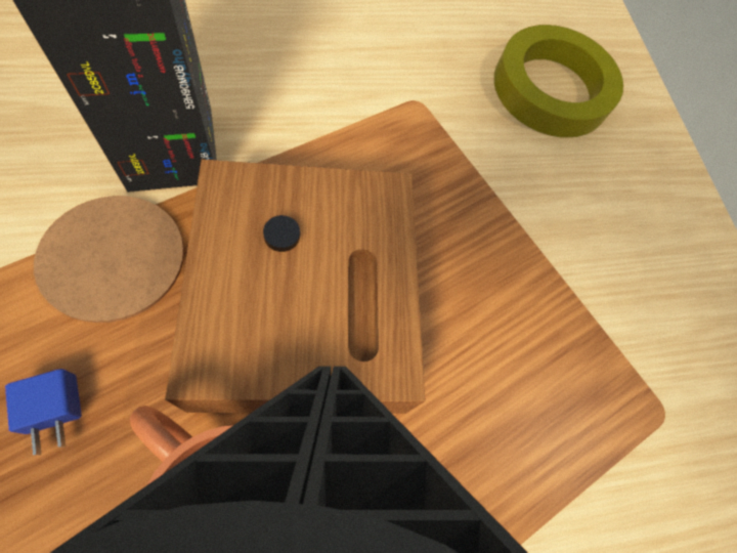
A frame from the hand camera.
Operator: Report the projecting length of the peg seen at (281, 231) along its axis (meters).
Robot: 0.006
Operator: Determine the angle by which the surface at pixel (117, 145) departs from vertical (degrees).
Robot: 0
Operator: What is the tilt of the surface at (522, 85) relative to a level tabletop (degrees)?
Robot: 1
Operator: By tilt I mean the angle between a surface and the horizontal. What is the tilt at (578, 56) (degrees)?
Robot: 90
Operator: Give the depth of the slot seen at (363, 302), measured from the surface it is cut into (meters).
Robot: 0.012
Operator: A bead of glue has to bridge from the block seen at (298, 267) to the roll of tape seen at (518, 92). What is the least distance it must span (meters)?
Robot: 0.156
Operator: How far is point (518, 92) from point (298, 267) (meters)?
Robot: 0.263
